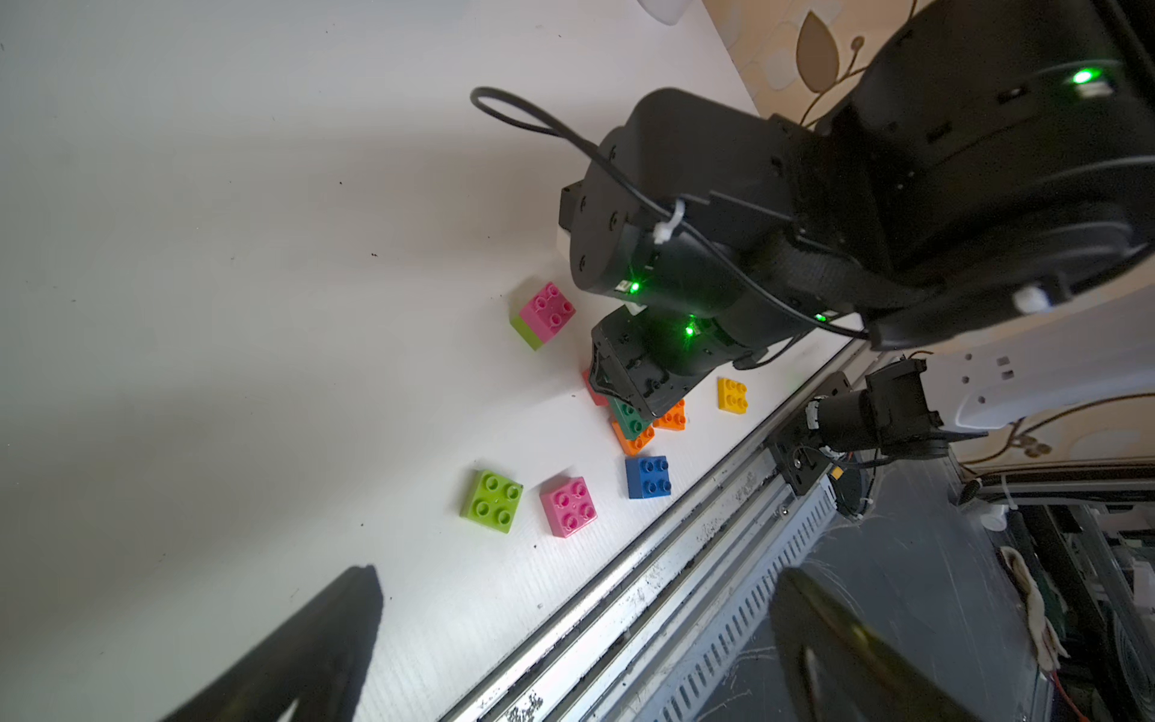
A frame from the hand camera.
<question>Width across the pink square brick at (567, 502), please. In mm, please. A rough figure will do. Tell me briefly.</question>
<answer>Around 35 mm, I'd say.</answer>
